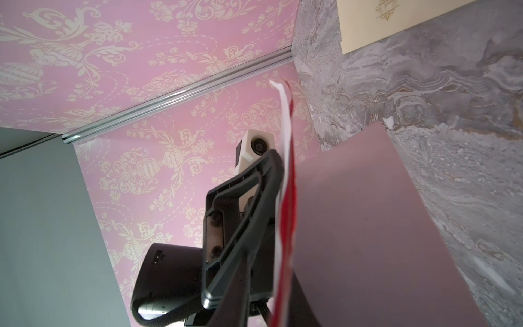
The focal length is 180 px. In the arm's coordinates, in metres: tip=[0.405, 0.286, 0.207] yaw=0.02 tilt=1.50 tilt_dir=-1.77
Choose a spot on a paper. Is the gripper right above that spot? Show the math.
Paper: at (286, 175)
Going straight down, the gripper lands at: (262, 265)
Error right in the image ≈ -0.039 m, ignoring height (the point only appears right of the landing spot because of the viewpoint)
Error up in the image ≈ -0.004 m
Image right, in the arm's axes = (cos(yaw), sin(yaw)) = (cos(0.02), sin(0.02)) = (1.000, 0.020)
Image up, in the arm's axes = (-sin(yaw), cos(yaw)) = (-0.020, 1.000)
Move = error right * image right + error up * image up = -0.039 * (1.000, 0.020) + (-0.004) * (-0.020, 1.000) = (-0.039, -0.005) m
Target = tip + move = (0.405, 0.286) + (-0.039, -0.005) = (0.366, 0.281) m
Distance to move = sqrt((-0.039)^2 + (-0.005)^2) = 0.039 m
Lined up (within 0.02 m)? 0.039 >= 0.02, so no
